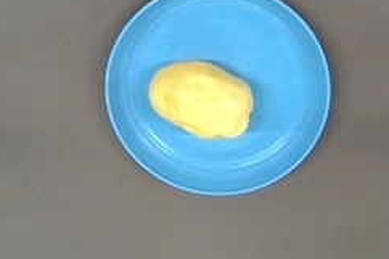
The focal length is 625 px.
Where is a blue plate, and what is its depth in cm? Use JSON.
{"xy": [279, 152], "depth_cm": 57.0}
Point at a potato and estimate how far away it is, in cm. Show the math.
Location: (200, 97)
Edge pixels: (154, 74), (247, 121)
Span in the image = sqrt((247 - 154)^2 + (121 - 74)^2) = 104 px
Physical span: about 8.9 cm
Depth = focal length * physical span / span in the image = 625 * 8.9 / 104 = 53.5 cm
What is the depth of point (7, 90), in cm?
57.3
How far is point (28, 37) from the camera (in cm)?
55.7
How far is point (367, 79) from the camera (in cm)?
56.0
